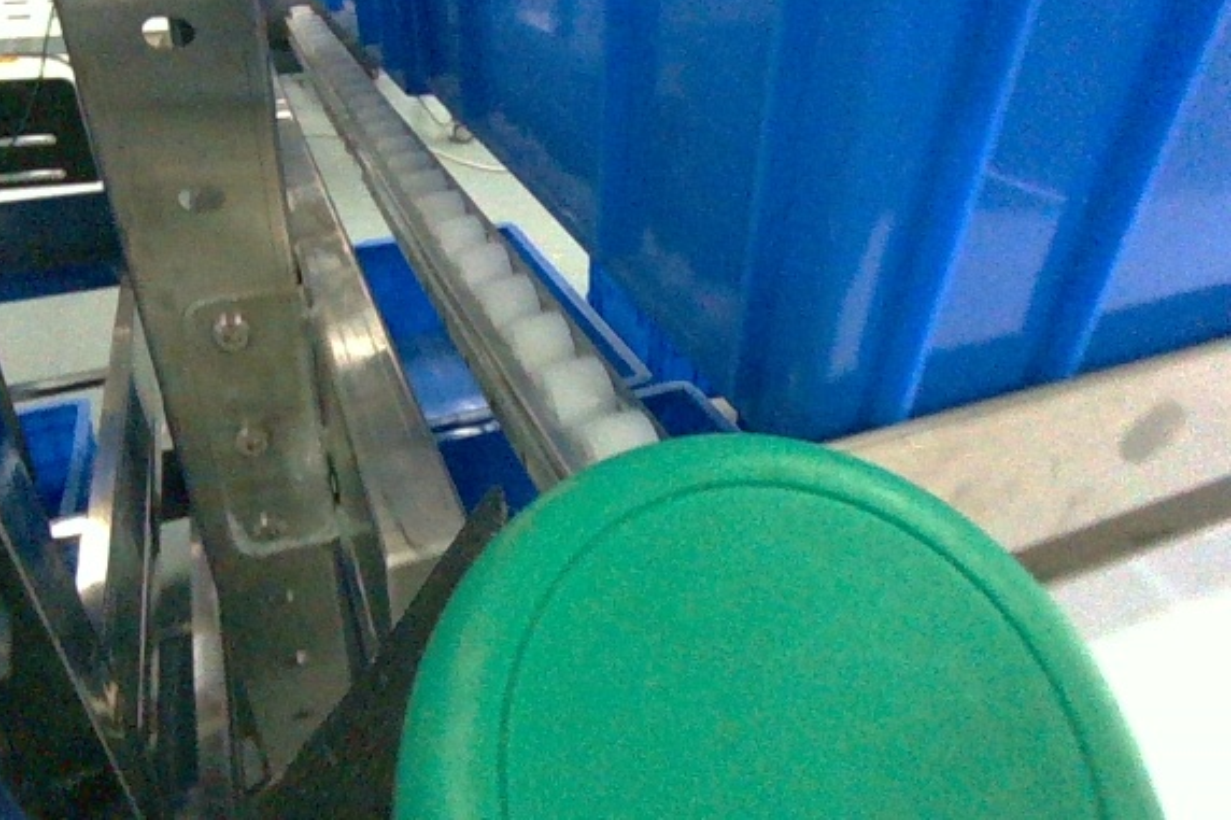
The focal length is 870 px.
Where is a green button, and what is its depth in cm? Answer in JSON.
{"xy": [767, 646], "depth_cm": 6.8}
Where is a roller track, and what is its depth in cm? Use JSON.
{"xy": [500, 306], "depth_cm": 36.0}
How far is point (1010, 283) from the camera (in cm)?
23.9
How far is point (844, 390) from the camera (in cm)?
23.3
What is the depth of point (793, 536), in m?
0.072
